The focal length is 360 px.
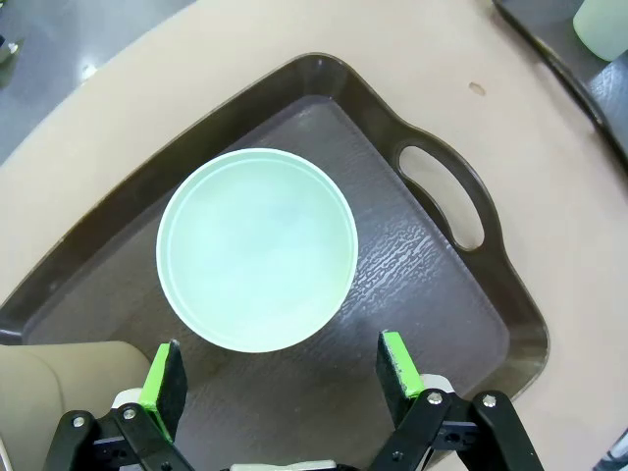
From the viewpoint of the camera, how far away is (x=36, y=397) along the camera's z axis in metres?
0.11

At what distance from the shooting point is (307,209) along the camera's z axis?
0.20 meters

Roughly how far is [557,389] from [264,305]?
246mm

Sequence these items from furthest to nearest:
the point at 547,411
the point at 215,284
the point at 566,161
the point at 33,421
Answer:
the point at 566,161 → the point at 547,411 → the point at 215,284 → the point at 33,421

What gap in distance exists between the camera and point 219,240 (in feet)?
0.67

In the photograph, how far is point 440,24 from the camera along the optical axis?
268 millimetres

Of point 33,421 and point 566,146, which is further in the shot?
point 566,146

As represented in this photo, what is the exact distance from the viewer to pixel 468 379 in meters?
0.23

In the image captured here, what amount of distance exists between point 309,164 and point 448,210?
4.59 inches

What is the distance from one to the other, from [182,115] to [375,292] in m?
0.21

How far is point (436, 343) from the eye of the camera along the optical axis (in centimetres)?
23.0

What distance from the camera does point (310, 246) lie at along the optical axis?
19.8 centimetres

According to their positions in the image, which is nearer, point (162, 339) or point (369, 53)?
point (162, 339)

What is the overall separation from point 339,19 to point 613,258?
1.072 feet

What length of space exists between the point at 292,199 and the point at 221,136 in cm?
9.1

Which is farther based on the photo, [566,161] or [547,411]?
[566,161]

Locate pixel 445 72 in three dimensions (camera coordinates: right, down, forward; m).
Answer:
(0.117, -0.144, 0.261)

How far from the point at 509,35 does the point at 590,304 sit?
25.8cm

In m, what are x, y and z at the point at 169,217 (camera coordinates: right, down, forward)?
(-0.079, -0.015, 0.195)

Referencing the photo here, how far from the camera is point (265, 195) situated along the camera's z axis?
0.20m

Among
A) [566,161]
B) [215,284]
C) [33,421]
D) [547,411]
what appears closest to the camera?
[33,421]

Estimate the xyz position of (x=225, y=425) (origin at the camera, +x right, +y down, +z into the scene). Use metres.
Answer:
(-0.059, 0.132, 0.231)

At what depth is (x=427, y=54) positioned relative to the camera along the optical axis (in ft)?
0.87
